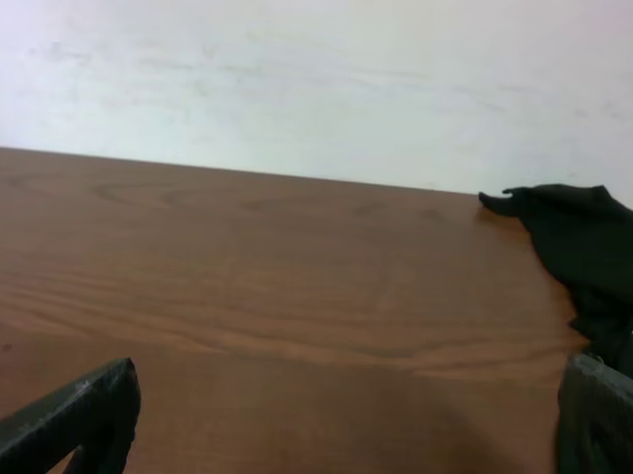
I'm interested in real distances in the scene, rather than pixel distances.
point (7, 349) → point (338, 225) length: 32.5 cm
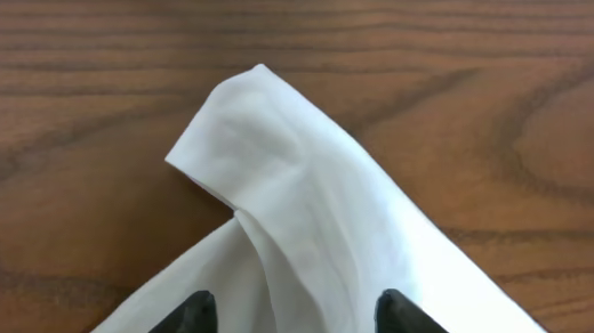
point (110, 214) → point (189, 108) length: 4.7 cm
